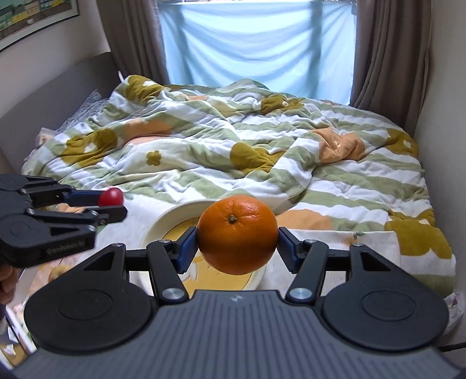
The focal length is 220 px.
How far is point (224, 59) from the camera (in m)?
1.331
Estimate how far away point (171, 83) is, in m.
1.464
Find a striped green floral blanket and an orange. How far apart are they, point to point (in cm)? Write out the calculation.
Striped green floral blanket: pixel (331, 166), depth ≈ 72.6 cm
Orange: pixel (238, 228), depth ≈ 11.8 cm
Gap in the image plane ≈ 34.8 cm
Depth gap = 72.6 − 11.8 = 60.8 cm
Distance = √(gap in the image plane² + depth gap²) = √(34.8² + 60.8²) = 70.1 cm
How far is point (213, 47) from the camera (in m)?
1.290
